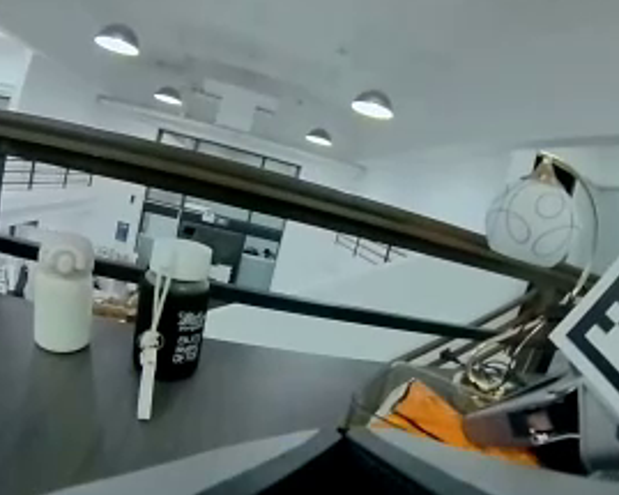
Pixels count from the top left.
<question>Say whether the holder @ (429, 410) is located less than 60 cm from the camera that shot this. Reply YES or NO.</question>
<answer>YES</answer>
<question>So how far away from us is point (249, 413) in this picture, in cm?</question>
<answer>Roughly 36.4 cm from the viewpoint.</answer>
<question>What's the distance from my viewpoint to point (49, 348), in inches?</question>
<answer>Maybe 14.1 in.</answer>
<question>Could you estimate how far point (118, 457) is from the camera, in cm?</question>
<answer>Around 25.1 cm.</answer>
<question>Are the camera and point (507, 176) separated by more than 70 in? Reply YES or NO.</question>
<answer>YES</answer>
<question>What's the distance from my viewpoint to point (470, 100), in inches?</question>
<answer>137.2 in from the camera.</answer>
